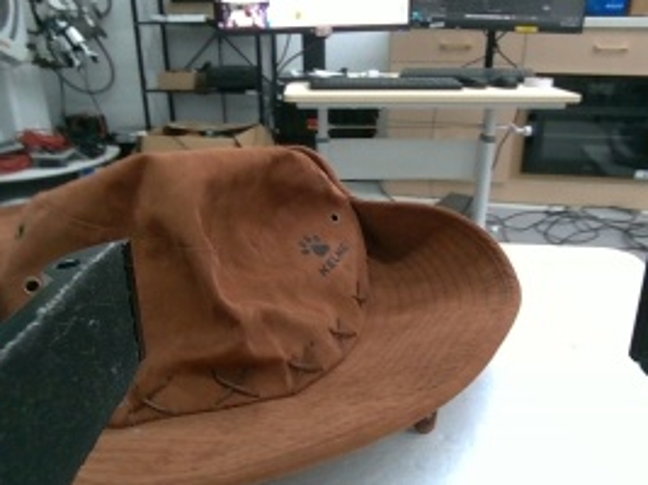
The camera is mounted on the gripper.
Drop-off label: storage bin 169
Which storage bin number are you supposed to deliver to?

169

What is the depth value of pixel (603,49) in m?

2.32 m

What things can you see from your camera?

A hat, desk, monitors, keyboard, shelves, boxes, cabinets and cables

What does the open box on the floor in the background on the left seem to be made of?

Cardboard

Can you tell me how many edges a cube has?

A cube has twelve edges.

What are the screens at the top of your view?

Computer monitors

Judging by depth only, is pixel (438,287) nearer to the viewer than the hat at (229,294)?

no

